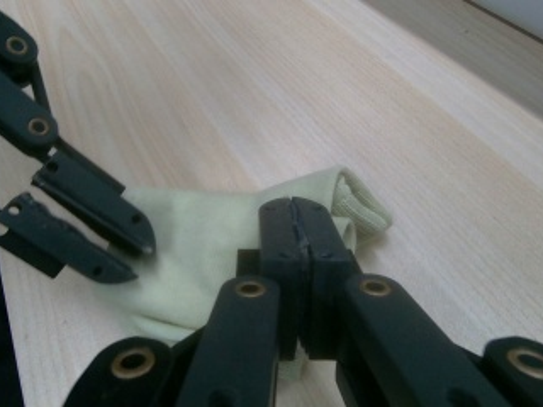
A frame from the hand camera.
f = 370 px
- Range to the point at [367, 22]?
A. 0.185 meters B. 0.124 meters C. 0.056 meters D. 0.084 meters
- A. 0.185 meters
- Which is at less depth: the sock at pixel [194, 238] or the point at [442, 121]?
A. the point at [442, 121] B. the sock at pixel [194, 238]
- B. the sock at pixel [194, 238]
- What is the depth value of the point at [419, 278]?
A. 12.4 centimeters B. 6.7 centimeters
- A. 12.4 centimeters
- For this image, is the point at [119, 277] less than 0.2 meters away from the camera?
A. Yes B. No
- A. Yes
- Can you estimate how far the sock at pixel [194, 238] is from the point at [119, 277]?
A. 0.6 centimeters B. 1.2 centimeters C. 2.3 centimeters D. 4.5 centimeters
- C. 2.3 centimeters
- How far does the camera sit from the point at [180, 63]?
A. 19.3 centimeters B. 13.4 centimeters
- A. 19.3 centimeters
